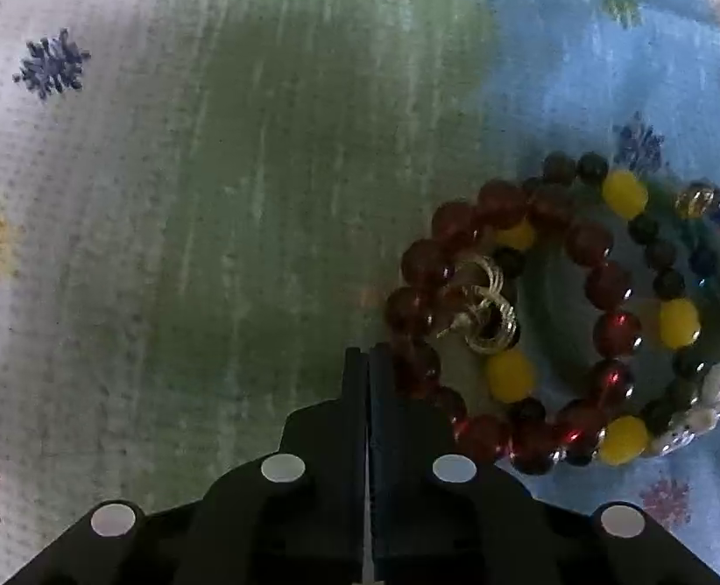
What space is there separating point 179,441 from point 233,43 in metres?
0.109

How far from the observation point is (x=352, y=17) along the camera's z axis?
0.150 metres

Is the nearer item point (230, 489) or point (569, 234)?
point (230, 489)

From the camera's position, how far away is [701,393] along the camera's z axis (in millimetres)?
129

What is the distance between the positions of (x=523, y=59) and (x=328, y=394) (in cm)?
12.0

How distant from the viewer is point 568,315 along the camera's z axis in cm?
14.1

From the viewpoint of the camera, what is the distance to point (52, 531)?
101 mm

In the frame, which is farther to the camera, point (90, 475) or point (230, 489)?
point (90, 475)

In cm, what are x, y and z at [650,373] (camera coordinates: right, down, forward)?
(8.3, 2.5, 13.8)

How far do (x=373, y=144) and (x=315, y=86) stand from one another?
0.078 feet

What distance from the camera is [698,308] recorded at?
13.8cm

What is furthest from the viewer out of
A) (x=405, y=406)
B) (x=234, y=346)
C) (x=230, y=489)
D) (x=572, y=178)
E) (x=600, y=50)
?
(x=600, y=50)

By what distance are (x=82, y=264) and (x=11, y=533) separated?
6.9cm

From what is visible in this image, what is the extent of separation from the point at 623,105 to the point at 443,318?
10.2cm

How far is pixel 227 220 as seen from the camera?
0.422 feet

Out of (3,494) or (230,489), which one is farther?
(3,494)

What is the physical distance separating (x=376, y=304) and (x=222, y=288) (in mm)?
37

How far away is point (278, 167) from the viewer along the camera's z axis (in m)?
0.135

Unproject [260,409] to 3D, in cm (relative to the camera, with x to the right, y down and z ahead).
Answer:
(-2.3, 2.7, 12.0)

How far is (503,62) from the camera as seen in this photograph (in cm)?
15.5

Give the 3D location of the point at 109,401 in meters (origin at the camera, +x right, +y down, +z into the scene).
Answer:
(-0.056, 0.026, 0.111)

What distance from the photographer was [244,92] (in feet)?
0.452

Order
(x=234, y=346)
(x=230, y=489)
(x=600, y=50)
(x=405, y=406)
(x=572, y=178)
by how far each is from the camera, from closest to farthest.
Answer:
(x=230, y=489) → (x=405, y=406) → (x=234, y=346) → (x=572, y=178) → (x=600, y=50)
